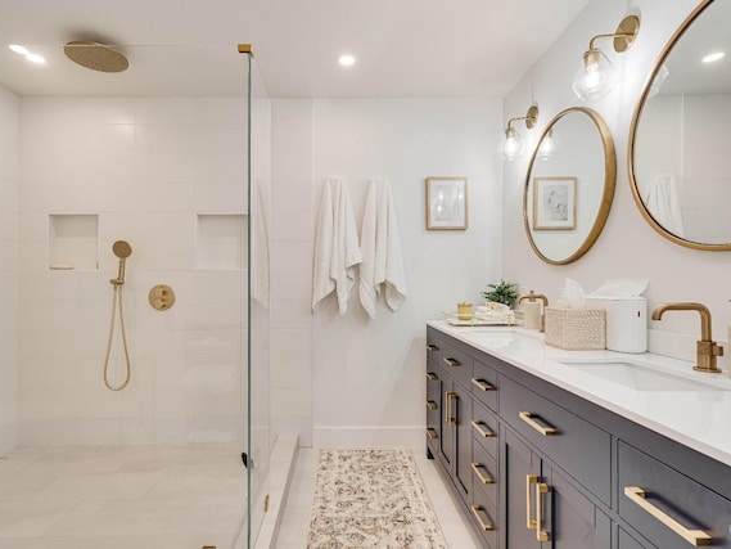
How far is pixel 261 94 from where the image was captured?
6.84 ft

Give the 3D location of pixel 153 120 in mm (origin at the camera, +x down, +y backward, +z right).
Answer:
(-633, -1800, -870)

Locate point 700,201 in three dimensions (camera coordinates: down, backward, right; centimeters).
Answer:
(-23, -139, 105)

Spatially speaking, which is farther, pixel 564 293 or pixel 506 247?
pixel 506 247

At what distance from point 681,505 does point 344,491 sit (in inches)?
77.0

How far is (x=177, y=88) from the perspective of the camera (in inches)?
70.0

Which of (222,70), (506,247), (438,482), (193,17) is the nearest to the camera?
(222,70)

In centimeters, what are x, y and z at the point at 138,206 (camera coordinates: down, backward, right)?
(-28, -183, -95)

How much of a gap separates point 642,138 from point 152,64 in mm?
1930

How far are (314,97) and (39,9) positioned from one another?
1.56 meters

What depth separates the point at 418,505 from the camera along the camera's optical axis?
88.7 inches

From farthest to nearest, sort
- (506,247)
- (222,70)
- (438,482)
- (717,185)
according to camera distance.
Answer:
1. (506,247)
2. (438,482)
3. (222,70)
4. (717,185)

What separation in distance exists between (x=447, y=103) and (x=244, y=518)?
2.80 m

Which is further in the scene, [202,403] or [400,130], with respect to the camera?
[400,130]

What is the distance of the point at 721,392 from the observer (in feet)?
3.45

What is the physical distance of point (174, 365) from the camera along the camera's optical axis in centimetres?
184

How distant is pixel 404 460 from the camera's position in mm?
2856

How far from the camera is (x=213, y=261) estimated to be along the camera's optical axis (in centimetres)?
179

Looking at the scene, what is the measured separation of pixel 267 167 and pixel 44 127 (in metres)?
0.95

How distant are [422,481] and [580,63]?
2.35 metres

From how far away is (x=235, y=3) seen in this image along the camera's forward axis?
1.99 m

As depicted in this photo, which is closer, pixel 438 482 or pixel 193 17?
pixel 193 17

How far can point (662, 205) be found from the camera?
1.55 m
